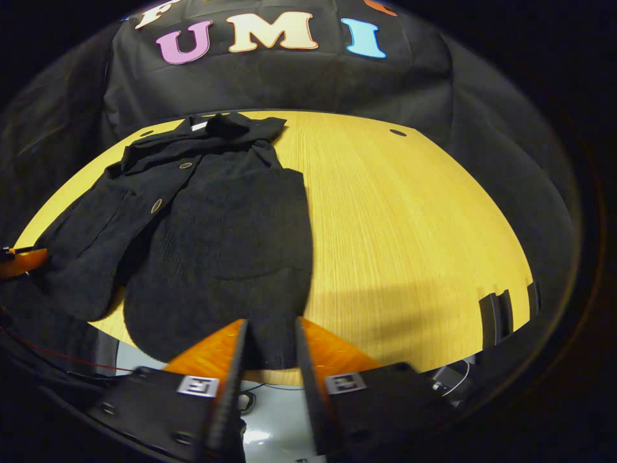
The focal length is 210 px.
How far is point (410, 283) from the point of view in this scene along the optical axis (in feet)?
0.585

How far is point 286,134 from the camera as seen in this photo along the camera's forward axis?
0.430 metres

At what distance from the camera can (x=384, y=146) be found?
16.99 inches

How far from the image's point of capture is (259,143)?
353 mm

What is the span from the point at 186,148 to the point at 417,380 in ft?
1.374

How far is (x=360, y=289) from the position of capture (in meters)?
0.170

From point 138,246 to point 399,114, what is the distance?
1086mm

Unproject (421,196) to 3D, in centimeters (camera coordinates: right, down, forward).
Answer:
(17.7, -6.4, 29.3)

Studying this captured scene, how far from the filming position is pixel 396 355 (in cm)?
12.8

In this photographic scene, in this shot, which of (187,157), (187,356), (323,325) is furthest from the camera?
(187,157)

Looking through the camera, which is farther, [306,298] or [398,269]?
[398,269]

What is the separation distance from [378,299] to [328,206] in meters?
0.132

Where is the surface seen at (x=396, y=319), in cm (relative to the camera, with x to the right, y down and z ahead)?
(7.7, 7.8, 15.2)

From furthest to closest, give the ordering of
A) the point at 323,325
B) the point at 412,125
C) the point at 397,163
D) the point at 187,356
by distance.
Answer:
1. the point at 412,125
2. the point at 397,163
3. the point at 323,325
4. the point at 187,356

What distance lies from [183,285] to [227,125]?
12.34 inches

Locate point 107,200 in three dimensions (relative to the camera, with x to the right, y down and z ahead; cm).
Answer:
(-30.2, -6.7, 21.2)

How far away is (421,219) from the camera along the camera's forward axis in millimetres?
251

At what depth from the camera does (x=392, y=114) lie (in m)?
0.792

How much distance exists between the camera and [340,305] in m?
0.158

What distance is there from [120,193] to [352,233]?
34.1 cm

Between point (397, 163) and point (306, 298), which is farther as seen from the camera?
point (397, 163)

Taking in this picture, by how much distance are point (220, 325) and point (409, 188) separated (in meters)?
0.325

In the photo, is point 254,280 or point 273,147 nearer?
point 254,280
